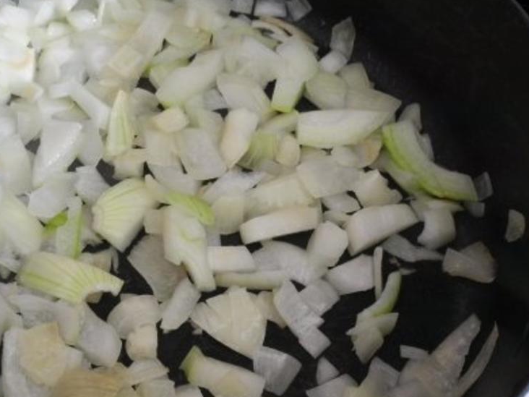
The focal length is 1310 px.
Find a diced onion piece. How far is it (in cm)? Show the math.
Location: (66, 278)
Edges: (22, 269), (122, 286)
Apparent size = sqrt((122 - 22)^2 + (286 - 269)^2) = 101 px
True size: about 3.0 cm
Distance from the camera = focal length * true size / apparent size = 1310 * 3.0 / 101 = 38.9 cm
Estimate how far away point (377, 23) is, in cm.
44.5
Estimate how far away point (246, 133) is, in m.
0.414
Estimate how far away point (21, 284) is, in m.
0.388
